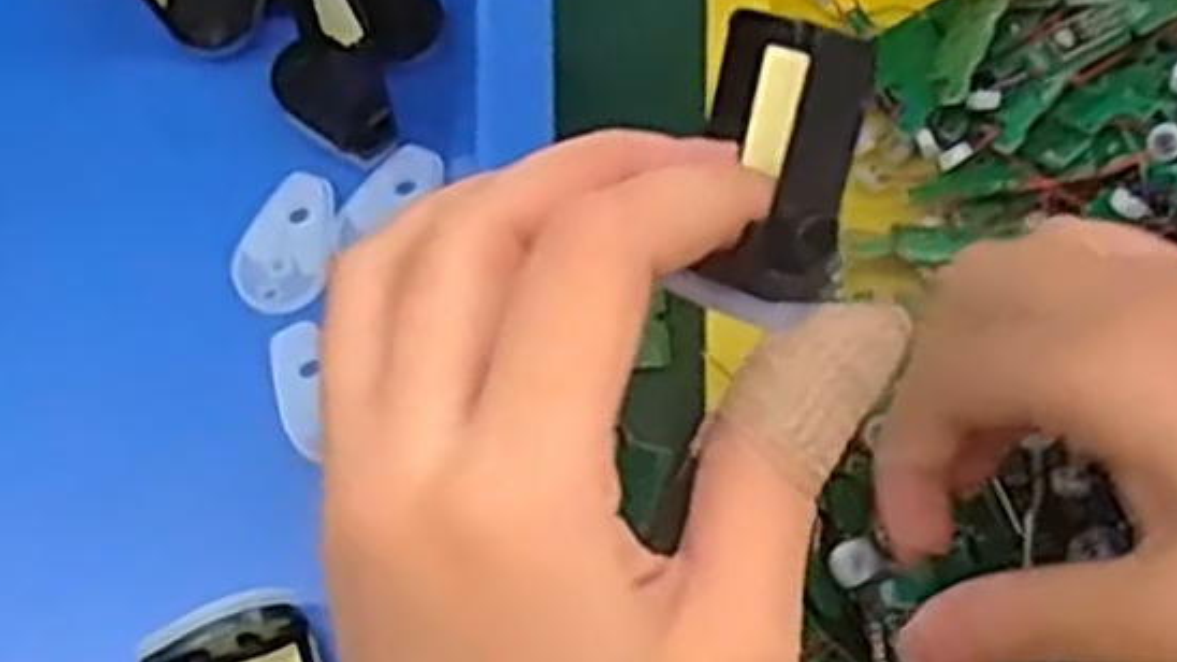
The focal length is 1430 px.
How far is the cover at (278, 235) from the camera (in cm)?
34.0
